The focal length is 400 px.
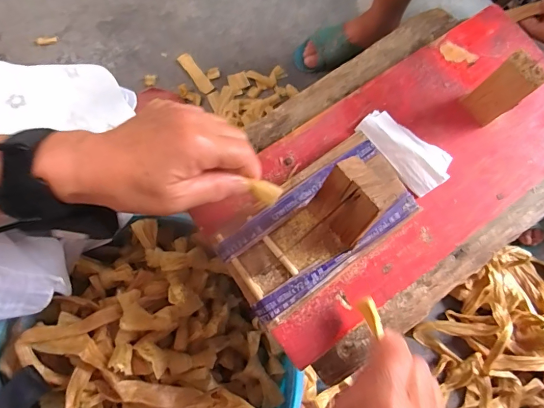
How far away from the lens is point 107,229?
0.316 m

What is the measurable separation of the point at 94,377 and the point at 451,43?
1.563 ft

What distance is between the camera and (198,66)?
84.9 cm

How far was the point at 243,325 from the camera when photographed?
45.6 cm

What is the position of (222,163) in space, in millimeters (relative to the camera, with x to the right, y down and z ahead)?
(-35, -28, 280)

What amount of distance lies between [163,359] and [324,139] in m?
0.254

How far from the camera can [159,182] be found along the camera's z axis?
26.0 centimetres

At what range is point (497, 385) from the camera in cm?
71.9

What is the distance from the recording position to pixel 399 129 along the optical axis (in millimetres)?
362

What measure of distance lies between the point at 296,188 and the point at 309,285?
0.078 m

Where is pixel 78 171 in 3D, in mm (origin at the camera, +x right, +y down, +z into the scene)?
(-125, -21, 257)

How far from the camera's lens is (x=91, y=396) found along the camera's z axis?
37.5 cm

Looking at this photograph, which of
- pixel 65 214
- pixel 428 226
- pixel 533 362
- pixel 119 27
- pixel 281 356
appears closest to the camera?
pixel 65 214

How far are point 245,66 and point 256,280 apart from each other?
666mm

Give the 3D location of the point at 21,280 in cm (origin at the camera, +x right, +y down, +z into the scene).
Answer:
(-22.0, 6.7, 35.0)

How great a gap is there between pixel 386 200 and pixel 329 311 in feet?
0.382

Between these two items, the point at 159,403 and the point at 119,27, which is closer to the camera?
the point at 159,403

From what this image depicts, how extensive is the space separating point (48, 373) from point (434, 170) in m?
0.410

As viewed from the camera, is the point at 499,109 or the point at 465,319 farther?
the point at 465,319

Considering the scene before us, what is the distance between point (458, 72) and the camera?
1.269 ft

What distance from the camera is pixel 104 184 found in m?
0.259

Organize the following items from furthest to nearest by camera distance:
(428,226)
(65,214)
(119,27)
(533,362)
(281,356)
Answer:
(119,27) > (533,362) > (281,356) > (428,226) > (65,214)

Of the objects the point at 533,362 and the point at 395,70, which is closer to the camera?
the point at 395,70
